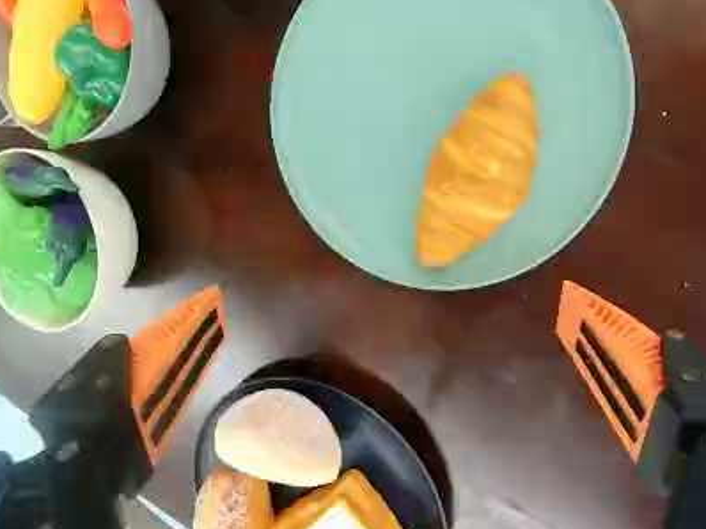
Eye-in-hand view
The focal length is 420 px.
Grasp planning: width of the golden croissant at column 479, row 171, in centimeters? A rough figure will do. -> Something like 7cm.
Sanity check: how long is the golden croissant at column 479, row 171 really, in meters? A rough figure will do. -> 0.12m, roughly.
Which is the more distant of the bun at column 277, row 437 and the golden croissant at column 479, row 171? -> The bun, it's more distant.
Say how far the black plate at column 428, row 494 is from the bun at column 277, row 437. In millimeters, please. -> About 137mm.
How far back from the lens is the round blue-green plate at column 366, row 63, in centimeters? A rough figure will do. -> Around 32cm.
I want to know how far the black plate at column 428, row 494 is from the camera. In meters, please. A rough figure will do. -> Maybe 0.35m.
